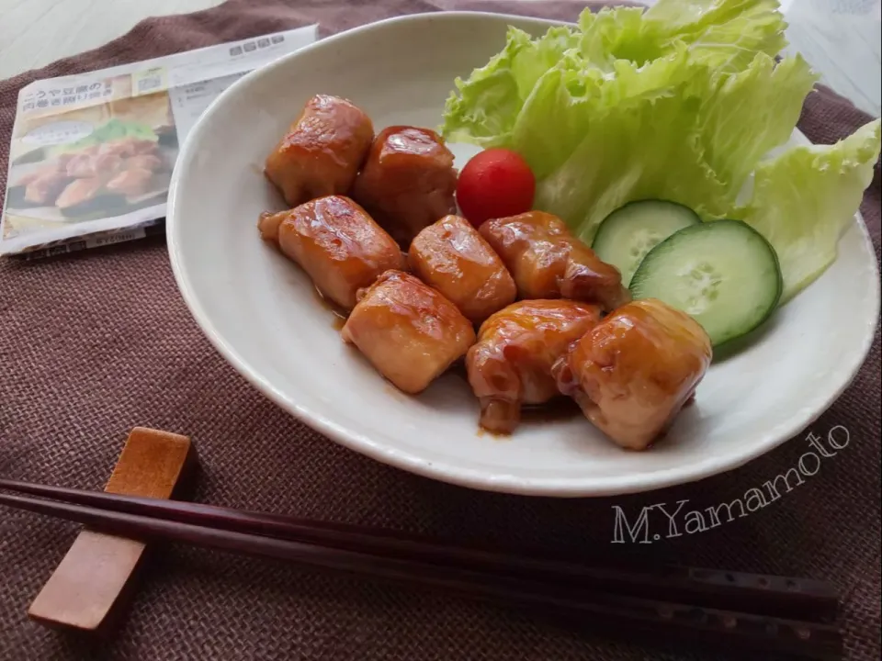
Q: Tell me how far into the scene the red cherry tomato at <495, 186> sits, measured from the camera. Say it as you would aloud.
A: three hundred fifteen millimetres
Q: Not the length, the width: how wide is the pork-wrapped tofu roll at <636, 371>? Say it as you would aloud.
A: thirty-seven millimetres
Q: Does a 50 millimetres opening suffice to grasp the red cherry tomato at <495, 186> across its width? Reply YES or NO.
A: YES
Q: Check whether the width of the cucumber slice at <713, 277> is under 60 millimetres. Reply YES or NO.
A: YES
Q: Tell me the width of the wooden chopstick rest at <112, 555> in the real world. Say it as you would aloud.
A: sixteen millimetres
